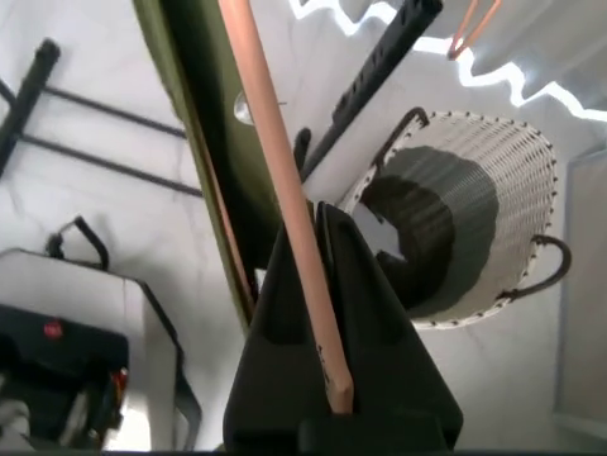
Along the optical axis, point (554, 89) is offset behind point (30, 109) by 38.7 cm.
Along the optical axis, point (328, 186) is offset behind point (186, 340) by 17.2 cm.
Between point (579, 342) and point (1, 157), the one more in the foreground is point (1, 157).
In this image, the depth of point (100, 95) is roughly 105.6 cm.
